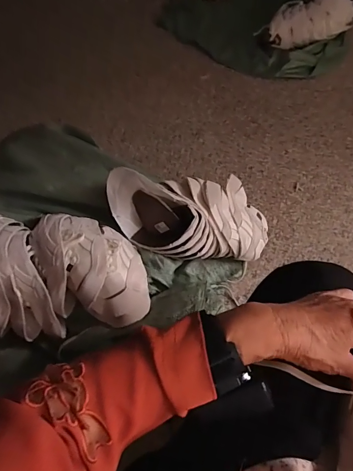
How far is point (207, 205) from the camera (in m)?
0.697
